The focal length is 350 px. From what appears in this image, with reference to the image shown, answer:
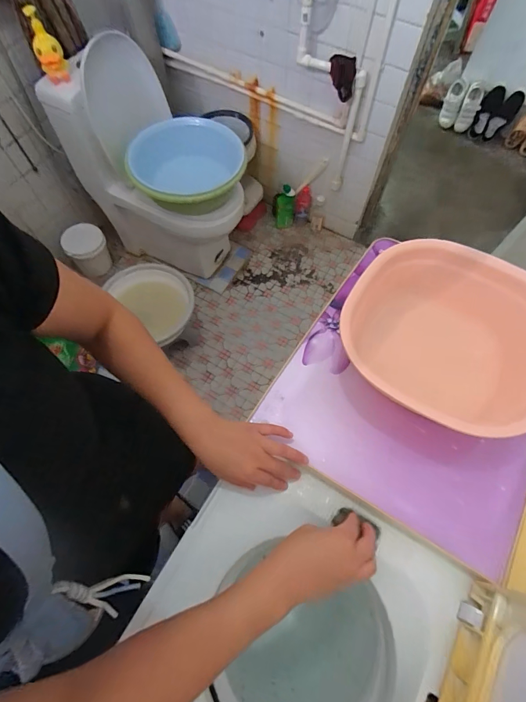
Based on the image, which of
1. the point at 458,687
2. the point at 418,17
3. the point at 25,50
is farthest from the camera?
the point at 25,50

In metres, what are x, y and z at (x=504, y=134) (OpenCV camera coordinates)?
(1.523, -1.362, 2.192)

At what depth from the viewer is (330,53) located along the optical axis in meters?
1.21

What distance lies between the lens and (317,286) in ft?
5.62

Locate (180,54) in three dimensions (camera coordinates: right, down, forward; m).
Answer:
(-0.359, -1.284, 1.511)

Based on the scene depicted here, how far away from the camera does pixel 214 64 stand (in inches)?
58.41

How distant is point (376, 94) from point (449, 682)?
155.4 centimetres

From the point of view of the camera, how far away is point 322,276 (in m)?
1.74

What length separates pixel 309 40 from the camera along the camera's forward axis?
1.19 metres

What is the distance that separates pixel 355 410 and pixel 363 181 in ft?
4.47

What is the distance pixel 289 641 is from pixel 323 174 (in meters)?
1.66

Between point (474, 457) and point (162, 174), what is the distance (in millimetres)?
1539

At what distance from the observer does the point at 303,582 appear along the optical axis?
358 mm

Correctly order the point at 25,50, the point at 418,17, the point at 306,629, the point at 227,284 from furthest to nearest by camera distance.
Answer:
the point at 227,284 > the point at 25,50 > the point at 418,17 > the point at 306,629

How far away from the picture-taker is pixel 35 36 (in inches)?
41.77

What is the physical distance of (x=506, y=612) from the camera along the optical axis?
0.38 meters

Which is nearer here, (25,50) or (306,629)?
(306,629)

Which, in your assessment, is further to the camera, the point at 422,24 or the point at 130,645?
the point at 422,24

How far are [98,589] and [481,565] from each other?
0.45 meters

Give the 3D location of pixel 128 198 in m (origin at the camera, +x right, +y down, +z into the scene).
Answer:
(-0.530, -0.599, 1.367)

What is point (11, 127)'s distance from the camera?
130.7cm

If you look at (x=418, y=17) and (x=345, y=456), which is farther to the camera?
(x=418, y=17)

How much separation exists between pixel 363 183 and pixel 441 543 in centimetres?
151.6
